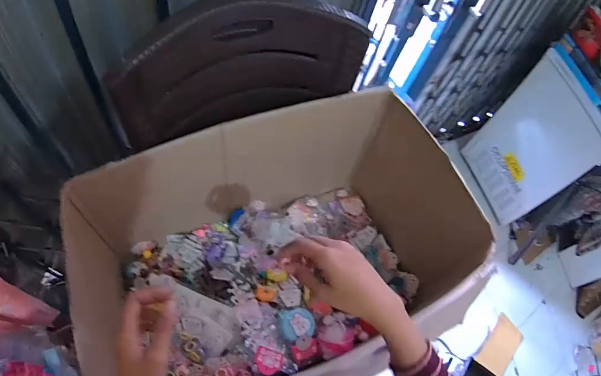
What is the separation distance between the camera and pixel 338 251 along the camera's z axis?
34.7 centimetres

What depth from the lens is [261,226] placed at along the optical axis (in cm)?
72.4

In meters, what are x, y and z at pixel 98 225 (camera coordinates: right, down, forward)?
(-0.329, 0.059, 0.523)

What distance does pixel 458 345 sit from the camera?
4.379 ft

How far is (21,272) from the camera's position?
806 mm

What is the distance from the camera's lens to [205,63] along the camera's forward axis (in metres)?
0.48

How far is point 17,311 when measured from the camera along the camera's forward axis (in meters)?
0.28

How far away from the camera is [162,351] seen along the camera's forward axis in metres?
0.27

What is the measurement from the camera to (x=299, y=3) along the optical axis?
1.815 ft

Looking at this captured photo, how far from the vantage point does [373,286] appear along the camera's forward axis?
1.101 feet

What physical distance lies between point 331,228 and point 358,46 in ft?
1.22

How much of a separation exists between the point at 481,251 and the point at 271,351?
1392 millimetres

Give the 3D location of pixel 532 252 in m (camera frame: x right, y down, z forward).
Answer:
(1.285, 0.306, 1.642)

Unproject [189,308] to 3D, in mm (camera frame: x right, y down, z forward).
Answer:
(-192, 213, 591)
